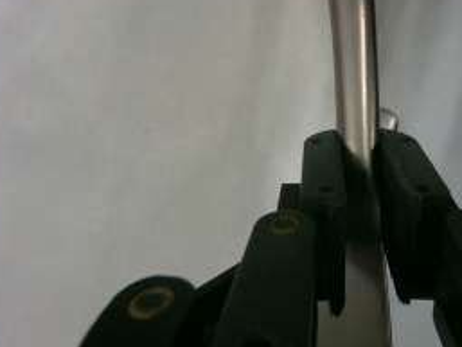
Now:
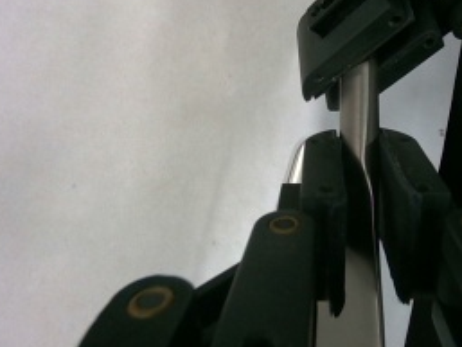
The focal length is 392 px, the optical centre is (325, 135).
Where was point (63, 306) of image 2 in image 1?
[123, 249]
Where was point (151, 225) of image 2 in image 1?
[215, 179]
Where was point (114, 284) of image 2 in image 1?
[172, 234]
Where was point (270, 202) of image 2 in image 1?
hidden
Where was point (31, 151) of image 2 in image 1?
[108, 93]
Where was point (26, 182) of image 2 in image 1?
[100, 122]
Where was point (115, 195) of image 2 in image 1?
[183, 144]
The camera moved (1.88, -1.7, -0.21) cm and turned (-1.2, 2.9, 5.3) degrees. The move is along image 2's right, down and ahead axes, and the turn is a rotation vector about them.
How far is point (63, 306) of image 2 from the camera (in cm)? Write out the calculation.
Same point in image 1: (123, 249)
Lens distortion: small
Without the rotation = (123, 249) rotated by (1.2, -2.9, -5.3) degrees = (110, 263)
Parallax in x = 110 - 63 = 47 px
Pixels from centre = 110 - 325 = -215 px
Depth = (focal length * move right - pixels from centre * move ahead) / parallax = (392 * 1.88 - (-215) * (-0.21)) / 47 = (736.96 - 45.15) / 47 = 691.81 / 47 = 14.7 cm
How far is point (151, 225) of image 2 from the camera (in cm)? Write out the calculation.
Same point in image 1: (215, 179)
Lens distortion: small
Without the rotation = (215, 179) rotated by (1.2, -2.9, -5.3) degrees = (198, 182)
Parallax in x = 198 - 151 = 47 px
Pixels from centre = 198 - 325 = -127 px
Depth = (focal length * move right - pixels from centre * move ahead) / parallax = (392 * 1.88 - (-127) * (-0.21)) / 47 = (736.96 - 26.67) / 47 = 710.29 / 47 = 15.1 cm
